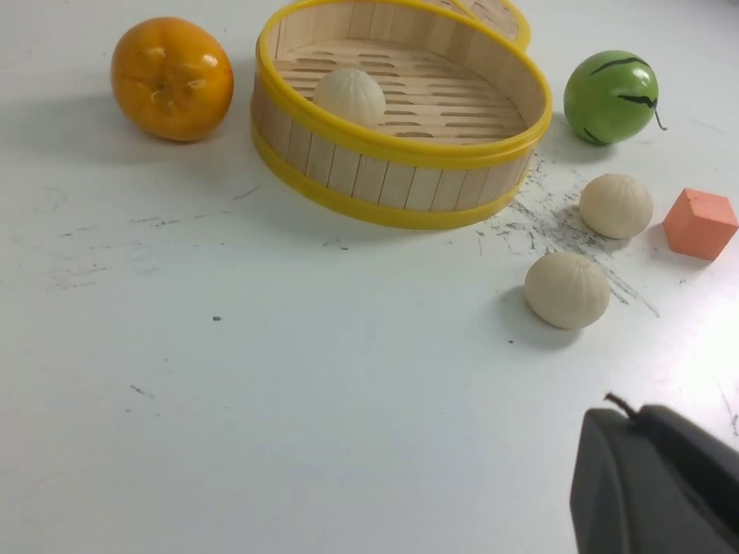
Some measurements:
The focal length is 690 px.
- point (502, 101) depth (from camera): 58.3 centimetres
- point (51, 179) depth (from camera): 44.7 centimetres
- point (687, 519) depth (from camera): 8.6 centimetres
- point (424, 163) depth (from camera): 44.8 centimetres
